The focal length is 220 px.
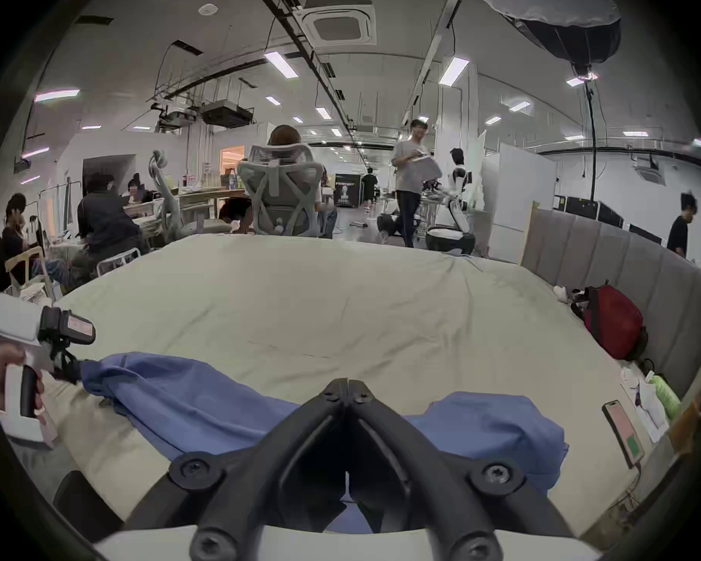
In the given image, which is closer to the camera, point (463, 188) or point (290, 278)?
point (290, 278)

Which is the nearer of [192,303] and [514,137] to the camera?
[192,303]

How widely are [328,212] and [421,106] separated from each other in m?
6.14

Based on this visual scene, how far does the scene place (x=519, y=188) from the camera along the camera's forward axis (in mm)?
2280

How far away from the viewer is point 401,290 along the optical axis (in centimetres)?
58.9

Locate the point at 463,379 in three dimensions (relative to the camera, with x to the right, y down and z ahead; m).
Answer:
(0.183, 0.158, 0.297)

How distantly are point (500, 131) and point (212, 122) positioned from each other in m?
8.90

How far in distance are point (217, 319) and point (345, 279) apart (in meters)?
0.36

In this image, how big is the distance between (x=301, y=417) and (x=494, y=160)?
371.5 cm

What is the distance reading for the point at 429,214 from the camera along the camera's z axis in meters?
3.75

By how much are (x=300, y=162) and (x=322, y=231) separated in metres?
0.66

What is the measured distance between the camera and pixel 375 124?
6516mm

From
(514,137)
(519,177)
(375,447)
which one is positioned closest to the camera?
(375,447)

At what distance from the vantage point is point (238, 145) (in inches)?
220.06

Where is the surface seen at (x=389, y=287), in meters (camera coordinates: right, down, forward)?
(0.109, 0.018, 0.606)

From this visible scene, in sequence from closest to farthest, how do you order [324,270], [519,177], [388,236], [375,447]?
[375,447] → [324,270] → [519,177] → [388,236]

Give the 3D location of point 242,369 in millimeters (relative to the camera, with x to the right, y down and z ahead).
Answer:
(-165, 135, 289)

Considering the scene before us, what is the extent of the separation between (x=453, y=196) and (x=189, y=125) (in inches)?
309.31

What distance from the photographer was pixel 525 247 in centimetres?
94.5

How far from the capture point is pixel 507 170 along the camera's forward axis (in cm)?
225.4

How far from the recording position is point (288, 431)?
2.47 inches

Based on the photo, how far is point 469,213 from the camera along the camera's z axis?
116.93 inches
